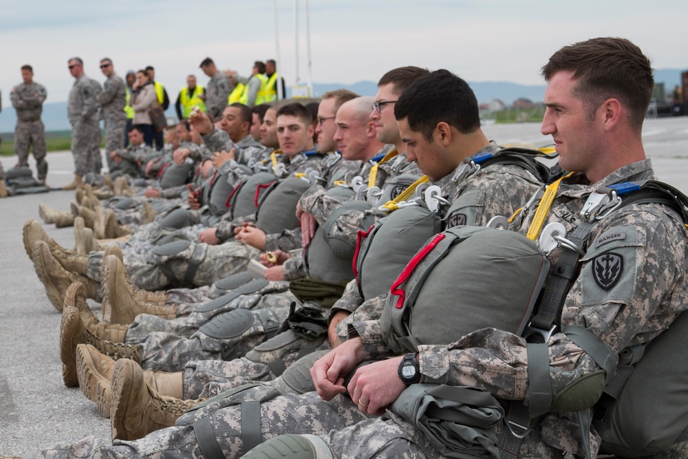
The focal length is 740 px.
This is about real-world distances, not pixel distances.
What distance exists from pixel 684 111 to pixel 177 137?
2386cm

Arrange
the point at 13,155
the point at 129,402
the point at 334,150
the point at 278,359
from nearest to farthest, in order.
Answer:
the point at 129,402 → the point at 278,359 → the point at 334,150 → the point at 13,155

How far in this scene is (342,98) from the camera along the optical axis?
17.8 ft

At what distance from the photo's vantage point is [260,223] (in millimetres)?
4926

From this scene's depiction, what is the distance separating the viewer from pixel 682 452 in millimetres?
2127

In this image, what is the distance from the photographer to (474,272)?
2.08 metres

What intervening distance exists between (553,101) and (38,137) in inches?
577

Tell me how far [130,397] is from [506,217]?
4.98ft

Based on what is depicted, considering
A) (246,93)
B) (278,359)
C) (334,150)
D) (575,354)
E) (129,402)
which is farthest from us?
(246,93)

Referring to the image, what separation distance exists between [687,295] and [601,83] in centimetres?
67

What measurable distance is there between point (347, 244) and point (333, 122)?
2.08 metres

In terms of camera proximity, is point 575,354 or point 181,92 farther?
point 181,92

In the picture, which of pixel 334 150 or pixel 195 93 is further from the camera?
pixel 195 93

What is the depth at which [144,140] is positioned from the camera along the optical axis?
1505cm

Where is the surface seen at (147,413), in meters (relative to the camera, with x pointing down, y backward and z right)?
(0.67, -2.69, -0.71)

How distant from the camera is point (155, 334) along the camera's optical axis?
352 cm

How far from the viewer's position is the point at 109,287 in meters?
4.11

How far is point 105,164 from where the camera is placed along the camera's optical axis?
950 inches

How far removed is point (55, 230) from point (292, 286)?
21.0 ft

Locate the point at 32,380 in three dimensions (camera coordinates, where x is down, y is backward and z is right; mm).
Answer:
(775, -3814, -1602)

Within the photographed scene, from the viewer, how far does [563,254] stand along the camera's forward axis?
2152 millimetres

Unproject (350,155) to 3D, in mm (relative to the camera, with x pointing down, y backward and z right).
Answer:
(-468, -4719, 42)

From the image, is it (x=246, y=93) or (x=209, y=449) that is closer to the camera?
(x=209, y=449)
